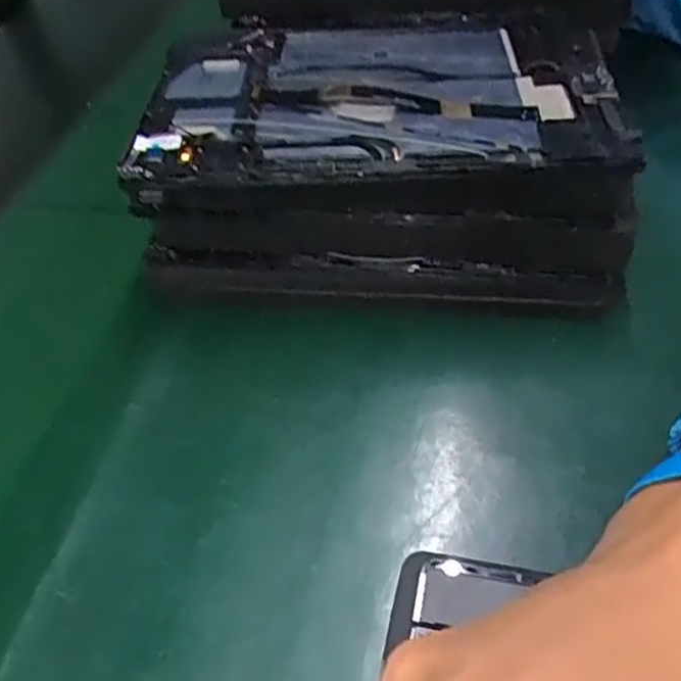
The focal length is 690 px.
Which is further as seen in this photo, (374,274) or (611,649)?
(374,274)

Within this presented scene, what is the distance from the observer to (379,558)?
0.281m

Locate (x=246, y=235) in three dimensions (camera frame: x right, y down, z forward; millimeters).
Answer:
(-48, -54, 356)

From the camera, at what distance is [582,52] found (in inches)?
14.30

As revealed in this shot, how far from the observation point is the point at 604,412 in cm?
32.1

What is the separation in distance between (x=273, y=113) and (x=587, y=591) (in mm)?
261

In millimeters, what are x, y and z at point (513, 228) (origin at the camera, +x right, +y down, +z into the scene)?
(83, -54, 331)

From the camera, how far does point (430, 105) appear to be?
347mm

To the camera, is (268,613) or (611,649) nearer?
(611,649)

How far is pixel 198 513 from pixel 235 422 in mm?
48

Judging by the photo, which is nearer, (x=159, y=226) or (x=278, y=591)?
(x=278, y=591)

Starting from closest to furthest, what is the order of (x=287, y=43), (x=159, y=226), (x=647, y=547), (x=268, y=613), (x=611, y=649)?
1. (x=611, y=649)
2. (x=647, y=547)
3. (x=268, y=613)
4. (x=159, y=226)
5. (x=287, y=43)

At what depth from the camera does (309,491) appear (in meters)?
0.303

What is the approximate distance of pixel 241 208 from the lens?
0.347m

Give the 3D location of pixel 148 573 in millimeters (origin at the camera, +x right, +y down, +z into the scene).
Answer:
(-79, 96, 286)

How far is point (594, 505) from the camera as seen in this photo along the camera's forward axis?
0.286 m

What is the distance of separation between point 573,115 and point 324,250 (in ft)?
0.449

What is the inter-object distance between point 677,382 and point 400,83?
200 millimetres

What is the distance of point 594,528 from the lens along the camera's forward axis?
279 mm

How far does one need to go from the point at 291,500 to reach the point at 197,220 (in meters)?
0.150

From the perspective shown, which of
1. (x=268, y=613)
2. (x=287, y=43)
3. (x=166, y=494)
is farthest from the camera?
(x=287, y=43)

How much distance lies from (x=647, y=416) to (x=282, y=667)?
190 millimetres

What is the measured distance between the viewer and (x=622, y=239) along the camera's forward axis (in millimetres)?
326
